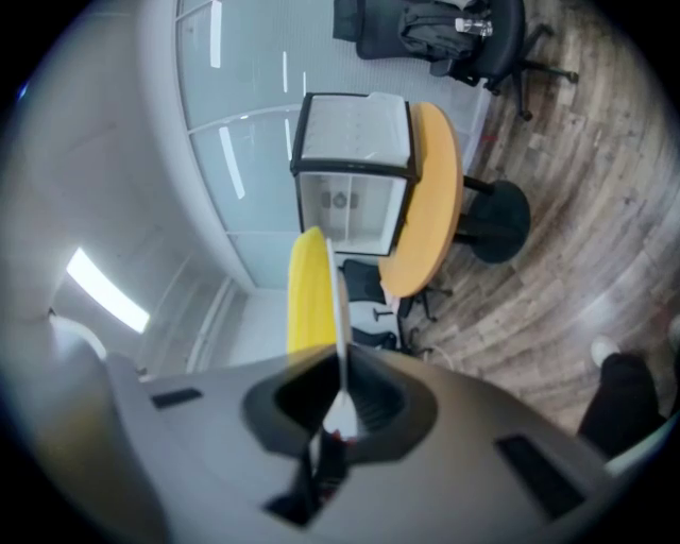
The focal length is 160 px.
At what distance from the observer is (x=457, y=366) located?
3.315 ft

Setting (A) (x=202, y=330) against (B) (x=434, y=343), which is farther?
(A) (x=202, y=330)

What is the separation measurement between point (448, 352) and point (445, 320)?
28.4 centimetres

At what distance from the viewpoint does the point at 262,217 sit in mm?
1443

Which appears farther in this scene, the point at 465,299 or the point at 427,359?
the point at 427,359

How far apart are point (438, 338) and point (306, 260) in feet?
5.474

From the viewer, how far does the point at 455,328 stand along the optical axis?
44.39 inches

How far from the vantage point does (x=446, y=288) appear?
51.08 inches

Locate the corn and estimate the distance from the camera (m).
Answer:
(310,292), 0.128 m

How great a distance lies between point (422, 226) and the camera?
51.3cm

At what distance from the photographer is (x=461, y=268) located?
1128mm

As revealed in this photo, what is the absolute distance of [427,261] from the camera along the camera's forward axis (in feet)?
1.544

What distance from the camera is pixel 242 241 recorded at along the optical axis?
169.2 cm

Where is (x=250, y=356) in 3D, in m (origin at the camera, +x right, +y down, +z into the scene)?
(-1.286, 1.229, 1.888)

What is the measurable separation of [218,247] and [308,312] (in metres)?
2.289

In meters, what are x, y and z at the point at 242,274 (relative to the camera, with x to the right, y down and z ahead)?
(-1.487, 0.093, 2.163)

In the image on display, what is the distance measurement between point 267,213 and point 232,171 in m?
0.492

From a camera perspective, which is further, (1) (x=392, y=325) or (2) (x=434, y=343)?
(1) (x=392, y=325)

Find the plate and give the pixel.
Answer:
[337,319]
